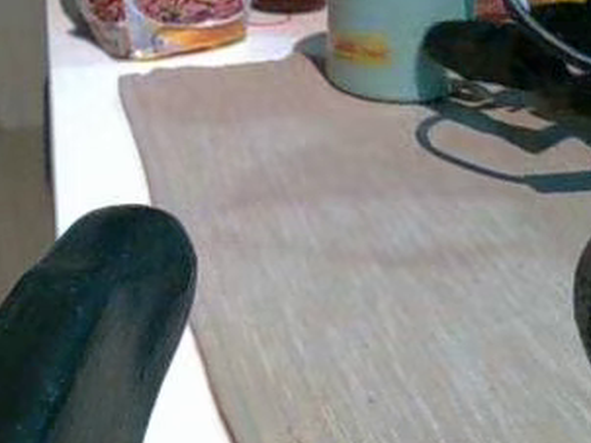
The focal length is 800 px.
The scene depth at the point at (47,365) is 0.07 meters.
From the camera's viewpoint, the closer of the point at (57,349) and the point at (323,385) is the point at (57,349).
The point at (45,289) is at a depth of 0.08 meters.
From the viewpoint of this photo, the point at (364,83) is 0.41 meters away.
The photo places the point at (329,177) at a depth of 0.34 meters.
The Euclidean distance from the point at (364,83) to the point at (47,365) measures 0.36 meters.
